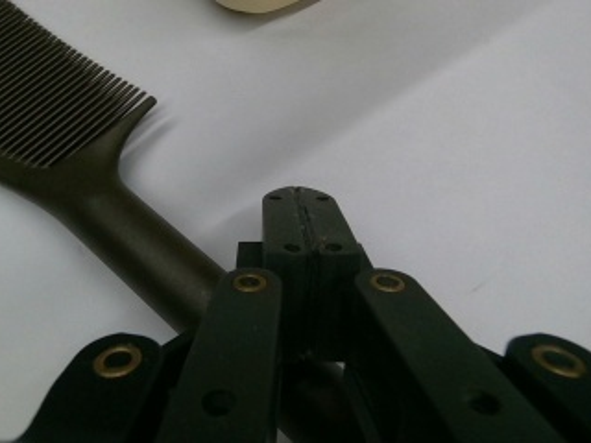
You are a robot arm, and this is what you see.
How far is the dark comb near (15, 102) from where the picture was taken in cm? 12.2
the depth at the spot at (71, 111) in cm? 12.3
Find the distance between the spot at (349, 89) and the camera. In cm, please. 13.4
Quick one: depth of the spot at (351, 174) in cm? 12.3
